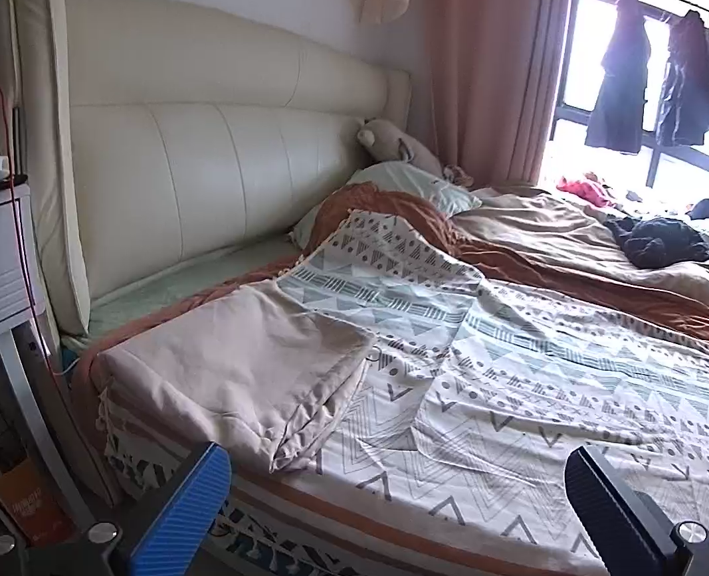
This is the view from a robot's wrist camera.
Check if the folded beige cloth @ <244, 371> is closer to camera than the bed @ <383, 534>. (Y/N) N
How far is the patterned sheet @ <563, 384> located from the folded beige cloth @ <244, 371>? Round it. 50 cm
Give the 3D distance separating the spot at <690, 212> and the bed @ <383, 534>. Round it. 236 cm
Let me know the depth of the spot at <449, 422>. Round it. 49 cm
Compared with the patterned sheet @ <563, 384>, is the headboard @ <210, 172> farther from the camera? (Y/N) Y
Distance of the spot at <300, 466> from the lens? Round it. 38 cm
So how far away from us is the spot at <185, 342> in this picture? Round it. 52 cm
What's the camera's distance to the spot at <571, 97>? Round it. 208 cm
